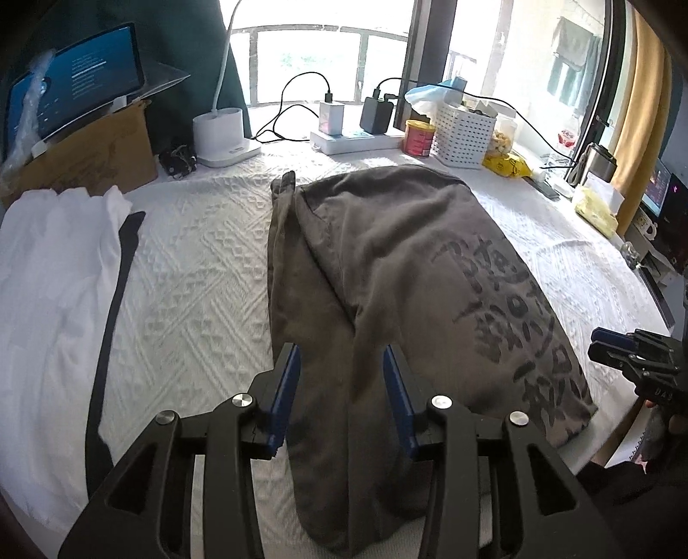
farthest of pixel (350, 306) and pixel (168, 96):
Pixel (168, 96)
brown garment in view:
True
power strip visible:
True
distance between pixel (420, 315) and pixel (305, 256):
98mm
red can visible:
True
